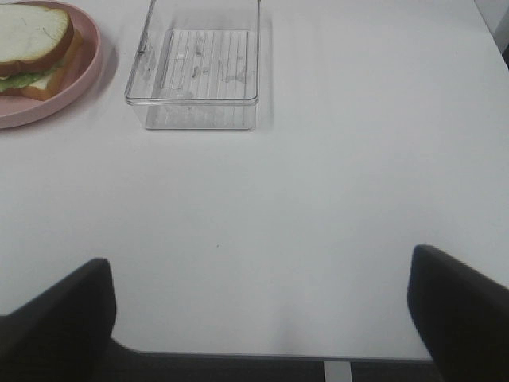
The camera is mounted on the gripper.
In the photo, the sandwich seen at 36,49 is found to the left of the gripper.
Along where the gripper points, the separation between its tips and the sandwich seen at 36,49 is 35.9 cm.
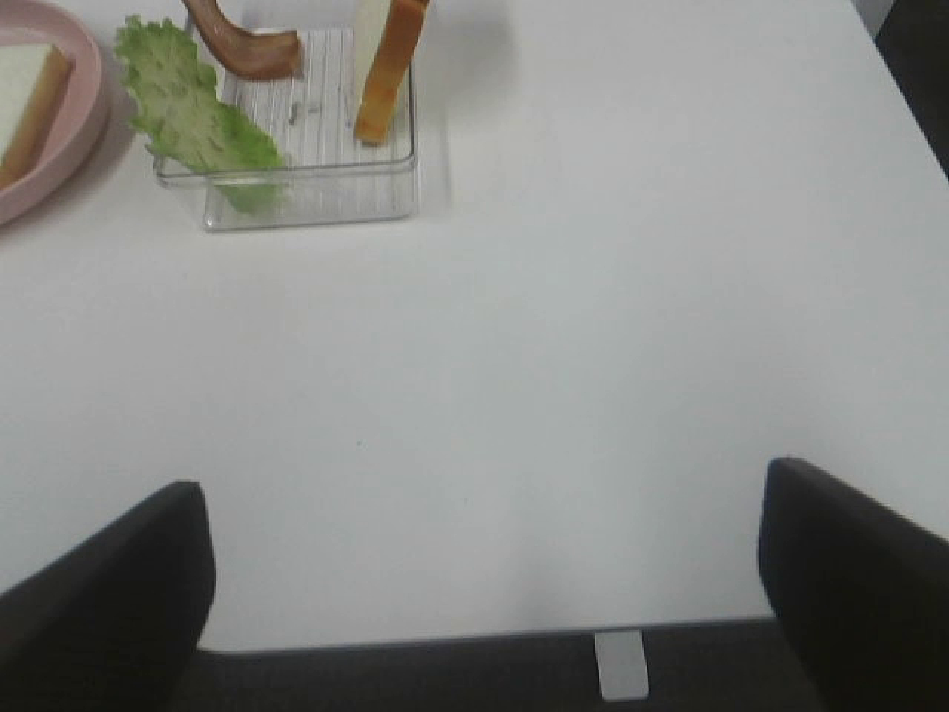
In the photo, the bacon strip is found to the left of the gripper.
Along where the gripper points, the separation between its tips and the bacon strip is 39.9 cm.
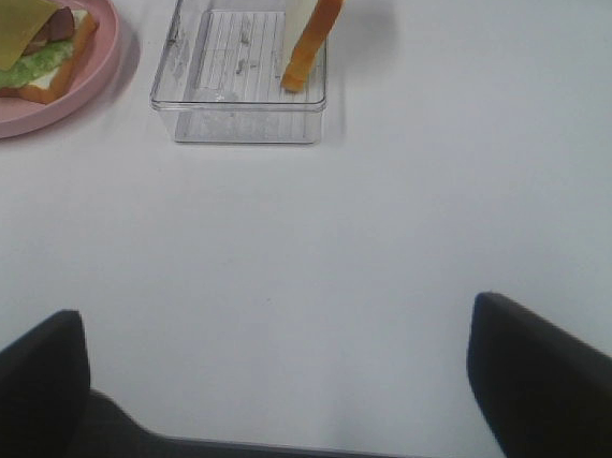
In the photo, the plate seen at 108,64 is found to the left of the gripper.
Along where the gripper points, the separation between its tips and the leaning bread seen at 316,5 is 30.8 cm.
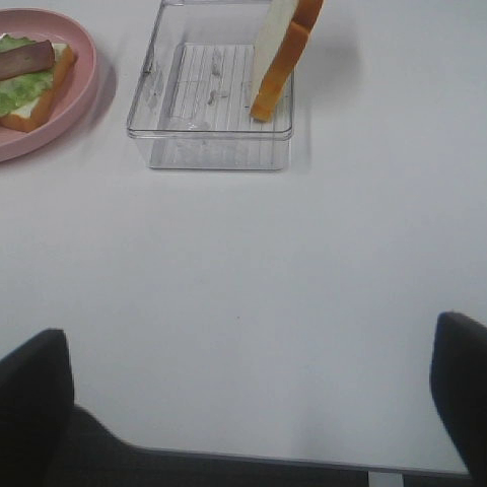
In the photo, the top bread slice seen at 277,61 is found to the right of the gripper.
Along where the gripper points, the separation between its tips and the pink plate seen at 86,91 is 36.7 cm.
